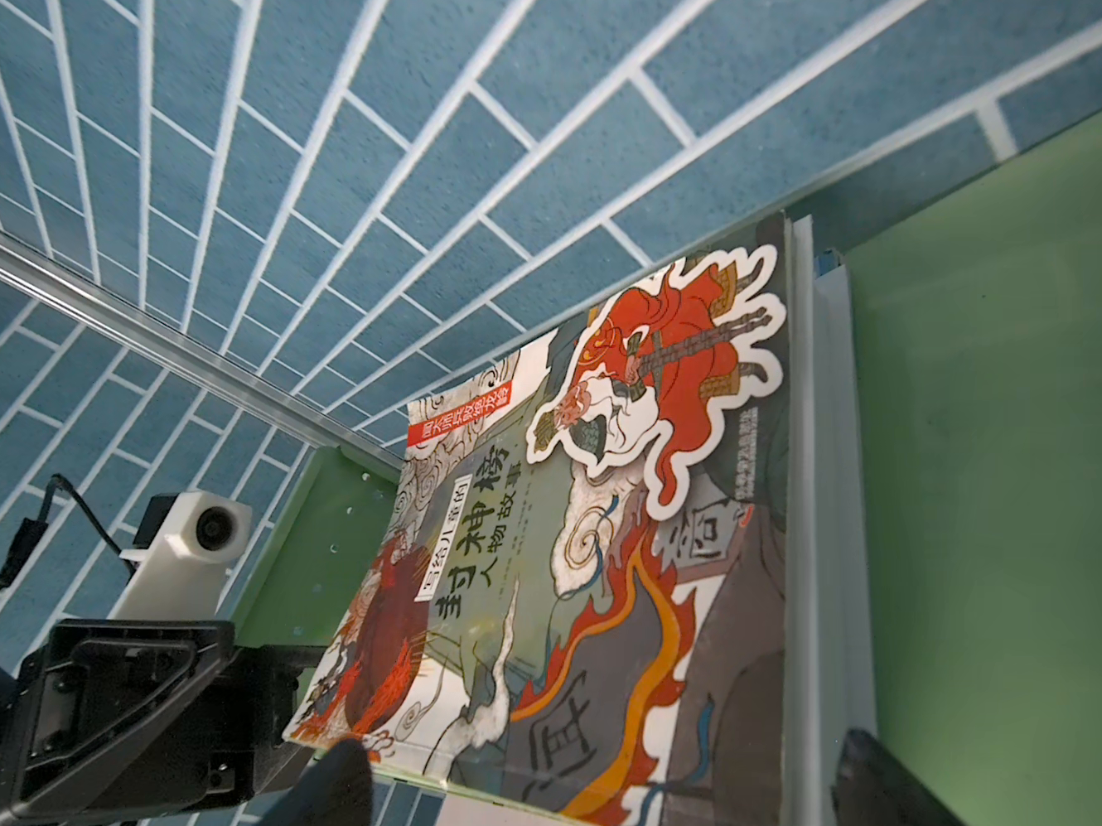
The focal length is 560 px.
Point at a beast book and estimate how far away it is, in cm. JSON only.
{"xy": [554, 663], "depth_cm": 16.9}
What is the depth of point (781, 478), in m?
0.142
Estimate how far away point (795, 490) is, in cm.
14.0
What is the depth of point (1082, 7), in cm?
16.2
